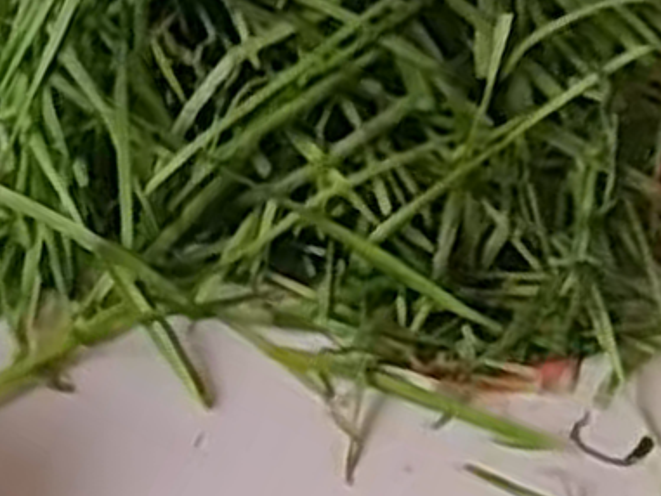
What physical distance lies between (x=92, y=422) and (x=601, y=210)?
0.701ft

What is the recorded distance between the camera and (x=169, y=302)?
1.752 feet

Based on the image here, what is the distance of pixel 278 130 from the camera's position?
1.769 ft

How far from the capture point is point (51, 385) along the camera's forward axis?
20.19 inches

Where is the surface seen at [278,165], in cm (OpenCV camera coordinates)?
(-2.1, -3.3, 54.2)

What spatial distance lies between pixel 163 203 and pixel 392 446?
0.134 metres

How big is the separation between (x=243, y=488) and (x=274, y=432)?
2.6cm

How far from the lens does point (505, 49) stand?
0.545 metres

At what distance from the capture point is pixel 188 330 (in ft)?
1.743

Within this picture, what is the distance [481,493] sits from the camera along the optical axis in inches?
19.04

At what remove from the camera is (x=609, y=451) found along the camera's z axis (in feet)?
1.637

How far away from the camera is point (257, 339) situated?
1.734ft

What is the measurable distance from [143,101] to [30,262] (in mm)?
80

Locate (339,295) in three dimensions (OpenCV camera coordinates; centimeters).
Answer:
(0.3, 1.9, 53.4)

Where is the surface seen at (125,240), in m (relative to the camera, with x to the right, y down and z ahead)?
(-0.083, -0.003, 0.544)

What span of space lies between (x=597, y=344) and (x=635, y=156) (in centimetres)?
7.6

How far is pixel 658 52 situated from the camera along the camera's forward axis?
55.3 cm

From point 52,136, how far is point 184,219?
7.0cm
